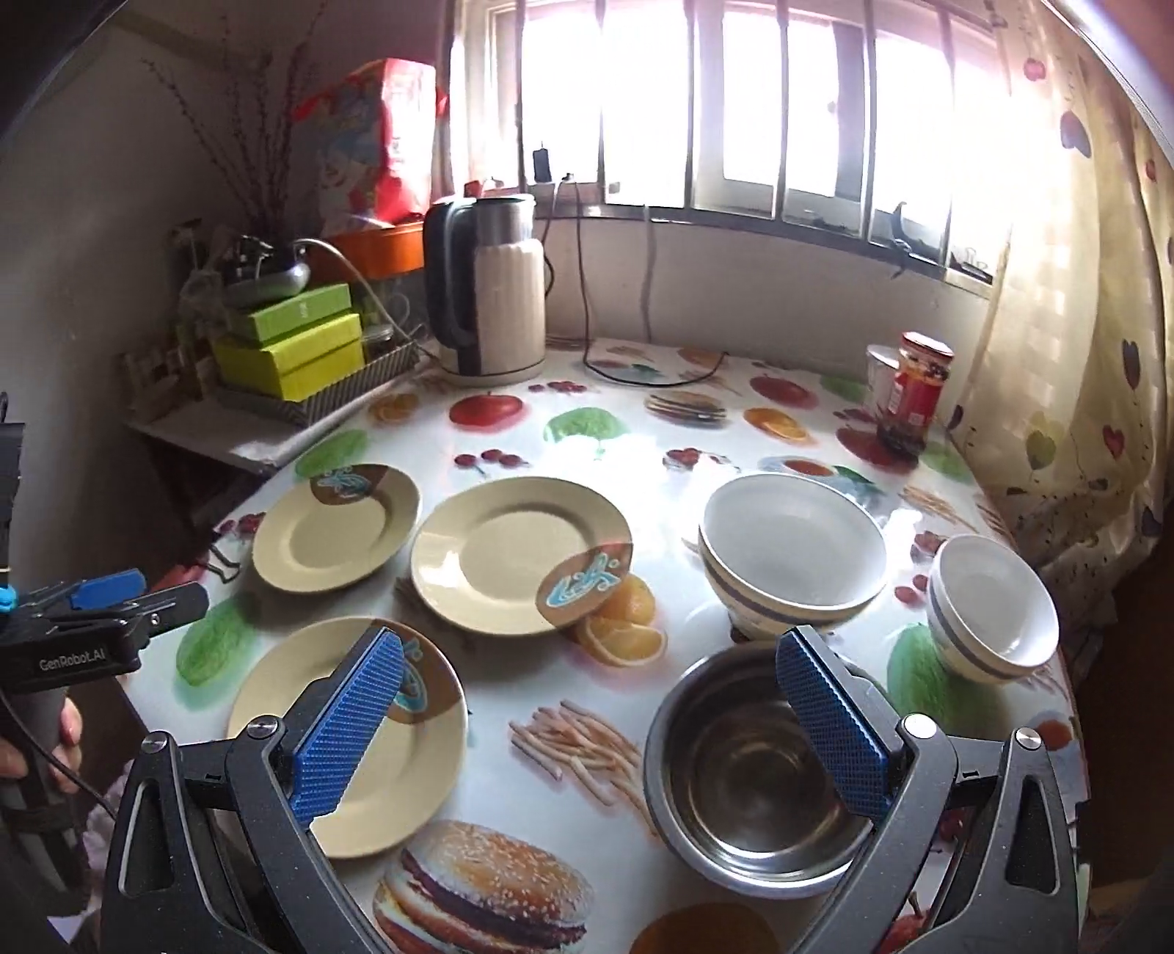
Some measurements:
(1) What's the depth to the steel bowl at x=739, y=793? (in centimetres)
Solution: About 17 centimetres.
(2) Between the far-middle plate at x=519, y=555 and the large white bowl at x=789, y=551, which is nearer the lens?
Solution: The large white bowl.
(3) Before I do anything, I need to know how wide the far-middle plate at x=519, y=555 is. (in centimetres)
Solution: About 14 centimetres.
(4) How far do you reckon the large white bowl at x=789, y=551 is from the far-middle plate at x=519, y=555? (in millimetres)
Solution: About 175 millimetres.
